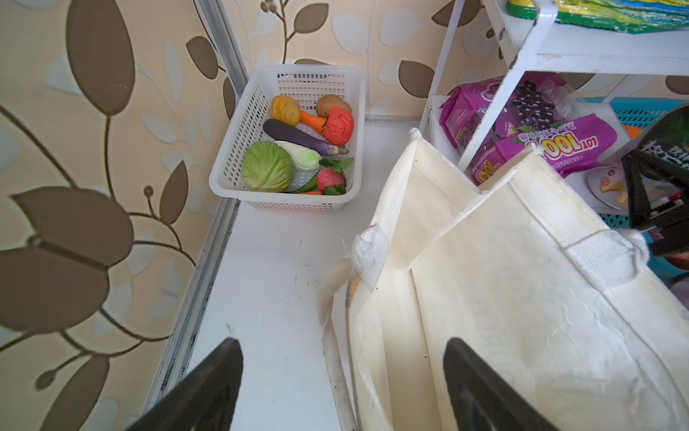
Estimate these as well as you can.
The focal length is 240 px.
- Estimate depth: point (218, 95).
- 54.0 cm
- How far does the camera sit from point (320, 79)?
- 57.5 cm
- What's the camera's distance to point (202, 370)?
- 7.4 cm
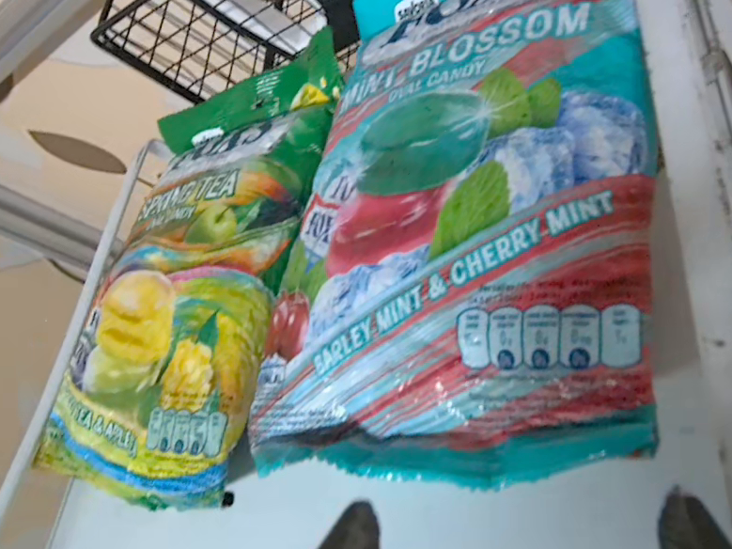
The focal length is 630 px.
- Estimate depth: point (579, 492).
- 13.8 cm
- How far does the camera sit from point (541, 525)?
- 14.2 cm
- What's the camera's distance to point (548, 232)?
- 13.5 cm
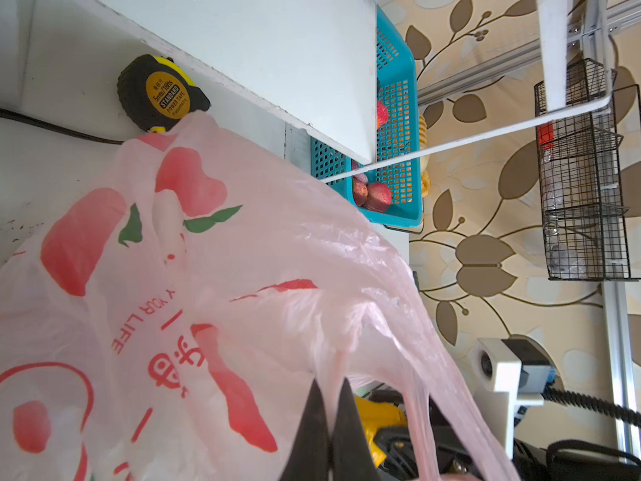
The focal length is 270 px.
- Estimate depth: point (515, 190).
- 64.6 cm
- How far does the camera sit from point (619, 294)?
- 49.5 cm
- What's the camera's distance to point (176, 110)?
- 28.0 cm
